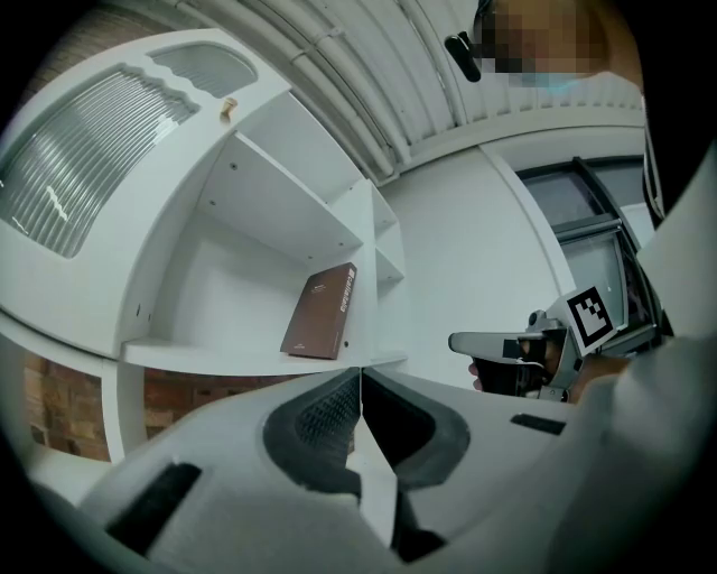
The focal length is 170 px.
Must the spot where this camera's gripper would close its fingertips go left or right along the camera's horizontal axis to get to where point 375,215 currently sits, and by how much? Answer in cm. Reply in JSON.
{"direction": "right", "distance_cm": 7.0}

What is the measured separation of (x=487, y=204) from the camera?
0.863m

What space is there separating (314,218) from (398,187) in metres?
1.265

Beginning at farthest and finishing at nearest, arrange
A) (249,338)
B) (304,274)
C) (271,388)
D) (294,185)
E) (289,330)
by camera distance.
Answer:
1. (304,274)
2. (289,330)
3. (249,338)
4. (294,185)
5. (271,388)

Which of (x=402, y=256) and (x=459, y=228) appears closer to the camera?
(x=402, y=256)

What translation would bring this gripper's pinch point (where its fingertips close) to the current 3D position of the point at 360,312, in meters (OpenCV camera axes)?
(-0.006, 0.010, 0.299)

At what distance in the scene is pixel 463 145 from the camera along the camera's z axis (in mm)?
993

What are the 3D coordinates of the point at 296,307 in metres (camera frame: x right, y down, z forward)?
(-0.188, 0.064, 0.485)

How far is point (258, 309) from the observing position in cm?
40.7

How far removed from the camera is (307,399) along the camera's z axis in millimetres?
66

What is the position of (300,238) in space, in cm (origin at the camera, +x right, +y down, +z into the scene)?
(-16.0, -13.1, 44.0)

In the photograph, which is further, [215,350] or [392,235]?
[392,235]

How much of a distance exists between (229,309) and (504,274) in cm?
114.2

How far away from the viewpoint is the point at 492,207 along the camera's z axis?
2.759 feet

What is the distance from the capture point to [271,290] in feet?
1.481

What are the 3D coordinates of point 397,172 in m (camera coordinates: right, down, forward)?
(0.295, -0.889, 1.155)

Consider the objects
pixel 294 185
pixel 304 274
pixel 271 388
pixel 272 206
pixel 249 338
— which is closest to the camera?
pixel 271 388

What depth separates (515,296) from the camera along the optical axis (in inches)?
26.18

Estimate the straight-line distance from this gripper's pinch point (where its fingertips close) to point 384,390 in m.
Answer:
0.029

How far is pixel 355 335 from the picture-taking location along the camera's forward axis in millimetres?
396

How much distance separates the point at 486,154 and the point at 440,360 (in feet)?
4.980

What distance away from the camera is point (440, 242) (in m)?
0.975

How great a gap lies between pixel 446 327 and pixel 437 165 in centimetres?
130.3

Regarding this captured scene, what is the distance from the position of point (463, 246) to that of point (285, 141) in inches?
39.35

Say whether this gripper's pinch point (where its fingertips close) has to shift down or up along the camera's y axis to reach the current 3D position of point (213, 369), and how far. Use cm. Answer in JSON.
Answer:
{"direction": "down", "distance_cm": 2.9}

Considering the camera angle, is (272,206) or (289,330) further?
(289,330)

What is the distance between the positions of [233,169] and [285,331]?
41.5cm
